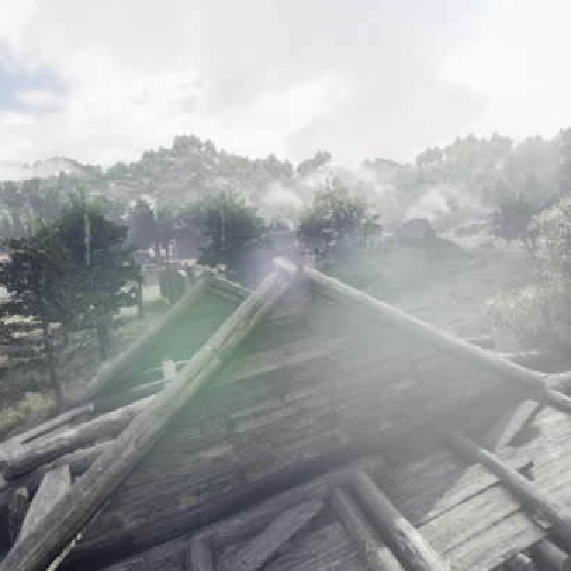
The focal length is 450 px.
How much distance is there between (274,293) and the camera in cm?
665

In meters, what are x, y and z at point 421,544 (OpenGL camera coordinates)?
(1.60, -2.95, -5.49)

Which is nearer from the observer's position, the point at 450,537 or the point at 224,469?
the point at 450,537

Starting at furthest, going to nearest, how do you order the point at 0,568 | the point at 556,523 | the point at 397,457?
1. the point at 397,457
2. the point at 0,568
3. the point at 556,523

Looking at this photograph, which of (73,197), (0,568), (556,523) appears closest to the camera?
(556,523)

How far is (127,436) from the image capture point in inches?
245

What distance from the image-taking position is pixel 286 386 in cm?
684

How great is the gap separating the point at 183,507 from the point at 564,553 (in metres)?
4.68

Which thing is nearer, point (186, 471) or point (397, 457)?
point (186, 471)

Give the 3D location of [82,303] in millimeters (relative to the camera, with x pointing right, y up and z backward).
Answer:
(-10121, -711, -24470)

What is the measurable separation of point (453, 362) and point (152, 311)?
45411 millimetres

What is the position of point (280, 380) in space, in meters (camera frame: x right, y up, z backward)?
(-0.03, -1.34, -6.81)

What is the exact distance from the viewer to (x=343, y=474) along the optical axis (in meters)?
6.79

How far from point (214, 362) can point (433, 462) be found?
12.0 ft

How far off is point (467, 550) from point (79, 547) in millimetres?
4642

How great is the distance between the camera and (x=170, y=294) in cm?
5464

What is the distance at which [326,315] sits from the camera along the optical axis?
697 cm

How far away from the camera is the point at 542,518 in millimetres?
5707

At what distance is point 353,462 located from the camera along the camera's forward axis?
22.9ft

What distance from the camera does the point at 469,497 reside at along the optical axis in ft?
20.3

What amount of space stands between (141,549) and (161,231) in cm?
7556

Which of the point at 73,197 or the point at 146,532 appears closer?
the point at 146,532

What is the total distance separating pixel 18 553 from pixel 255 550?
105 inches
